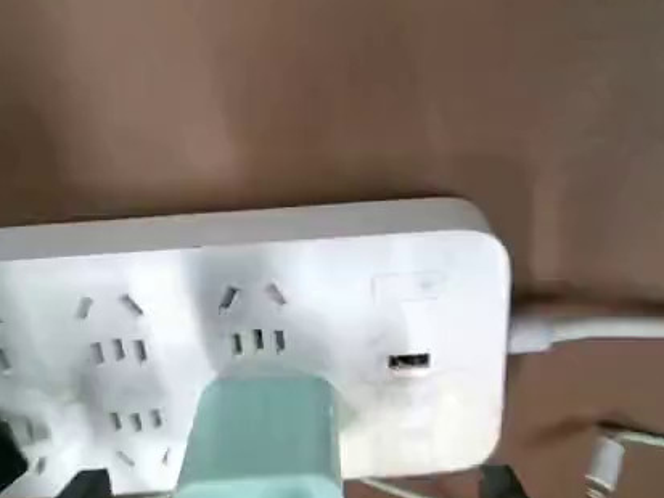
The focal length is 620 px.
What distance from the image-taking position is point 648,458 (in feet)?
0.799

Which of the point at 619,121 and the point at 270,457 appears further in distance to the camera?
the point at 619,121

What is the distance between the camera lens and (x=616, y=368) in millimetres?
225

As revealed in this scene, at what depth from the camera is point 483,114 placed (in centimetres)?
18.5

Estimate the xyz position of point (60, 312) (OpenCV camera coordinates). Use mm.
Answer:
(-76, 18, 175)

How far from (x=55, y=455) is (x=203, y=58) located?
13.1 cm

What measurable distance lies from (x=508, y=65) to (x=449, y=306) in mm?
72

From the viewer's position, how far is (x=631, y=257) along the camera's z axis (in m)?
0.207

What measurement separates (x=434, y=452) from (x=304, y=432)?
57 mm

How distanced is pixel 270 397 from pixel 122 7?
0.115m

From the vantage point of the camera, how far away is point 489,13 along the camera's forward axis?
17.4 cm

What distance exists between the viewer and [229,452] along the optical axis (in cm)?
15.8

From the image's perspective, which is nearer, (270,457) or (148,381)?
(270,457)

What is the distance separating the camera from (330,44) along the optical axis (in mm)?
175

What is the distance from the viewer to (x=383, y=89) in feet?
0.593

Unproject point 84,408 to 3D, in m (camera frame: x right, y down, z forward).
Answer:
(-0.075, 0.049, 0.188)
